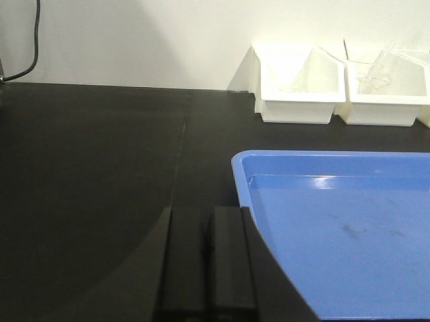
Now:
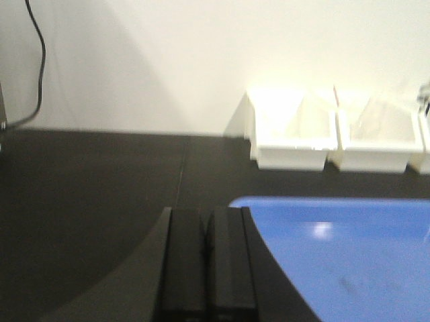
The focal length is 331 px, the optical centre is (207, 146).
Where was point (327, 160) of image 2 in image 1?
[334, 113]
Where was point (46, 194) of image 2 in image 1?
[47, 146]
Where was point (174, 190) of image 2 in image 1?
[177, 143]
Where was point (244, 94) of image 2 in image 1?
[250, 48]
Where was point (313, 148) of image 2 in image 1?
[320, 101]
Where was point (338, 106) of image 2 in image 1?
[347, 59]
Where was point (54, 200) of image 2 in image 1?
[55, 152]
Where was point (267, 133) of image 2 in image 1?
[273, 87]
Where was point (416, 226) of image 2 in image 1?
[423, 176]
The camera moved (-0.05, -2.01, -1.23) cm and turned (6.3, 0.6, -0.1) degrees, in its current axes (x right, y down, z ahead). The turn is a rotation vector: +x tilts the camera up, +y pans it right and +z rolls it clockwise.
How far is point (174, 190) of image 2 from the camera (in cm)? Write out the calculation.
Same point in image 1: (177, 143)
Lens distortion: small
With the camera's turn undone = (177, 143) rotated by (-6.3, -0.6, 0.1) degrees = (173, 179)
Parallax in y = 179 - 190 = -11 px
Pixels from centre = 179 - 146 = 33 px
Depth = (focal length × move down - pixels from centre × move ahead) / parallax = (331 × (-2.01) - 33 × (-1.23)) / (-11) = (-665.31 - (-40.59)) / (-11) = -624.72 / (-11) = 56.8 cm
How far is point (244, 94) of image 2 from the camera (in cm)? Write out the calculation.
Same point in image 1: (250, 48)
Lens distortion: small
With the camera's turn undone = (250, 48) rotated by (-6.3, -0.6, 0.1) degrees = (246, 87)
Parallax in y = 87 - 94 = -7 px, too small to triangulate
Depth ≈ 82.5 cm
